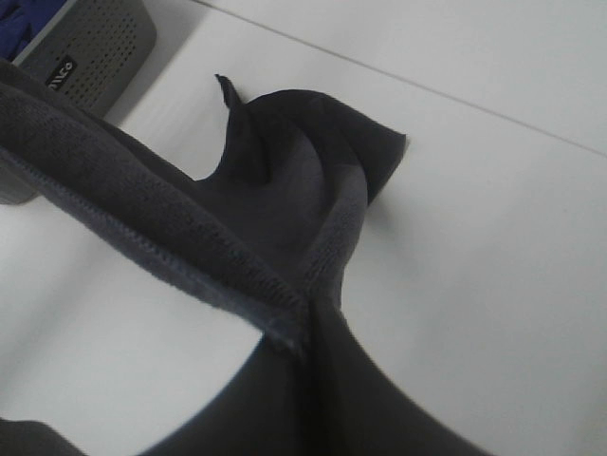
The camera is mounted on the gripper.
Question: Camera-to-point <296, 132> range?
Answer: Approximately 58.9 centimeters.

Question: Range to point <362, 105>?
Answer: Approximately 60.4 centimeters.

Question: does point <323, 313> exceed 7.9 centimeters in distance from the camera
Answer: Yep.

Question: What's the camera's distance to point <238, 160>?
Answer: Approximately 58.4 centimeters.

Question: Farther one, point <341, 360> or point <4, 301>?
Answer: Point <4, 301>.

